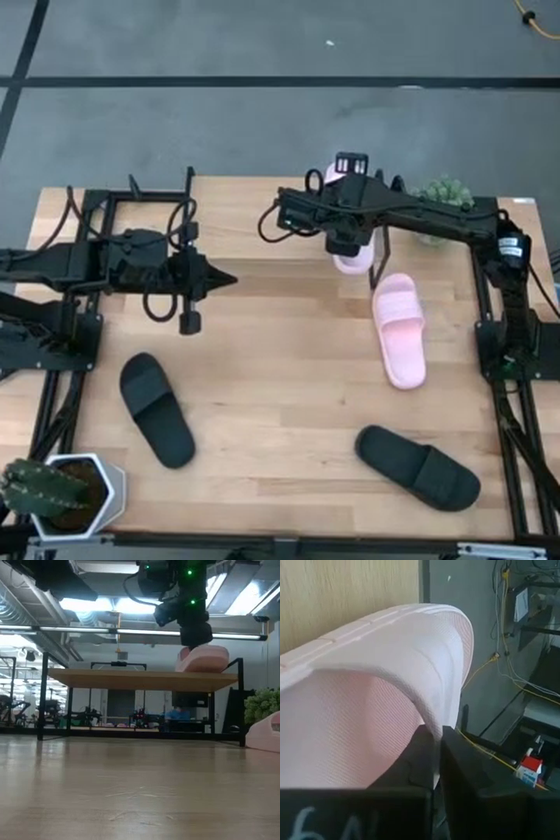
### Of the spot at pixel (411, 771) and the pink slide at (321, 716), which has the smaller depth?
The spot at pixel (411, 771).

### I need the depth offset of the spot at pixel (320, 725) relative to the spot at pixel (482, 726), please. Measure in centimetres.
-312.8 cm.

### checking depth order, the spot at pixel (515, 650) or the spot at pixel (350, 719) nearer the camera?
The spot at pixel (350, 719).

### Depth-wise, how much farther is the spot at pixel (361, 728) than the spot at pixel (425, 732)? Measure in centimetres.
4.2 cm.

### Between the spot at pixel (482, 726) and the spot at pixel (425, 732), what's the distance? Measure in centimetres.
326.7 cm.

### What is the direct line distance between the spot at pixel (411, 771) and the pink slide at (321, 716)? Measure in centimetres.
7.0 cm.

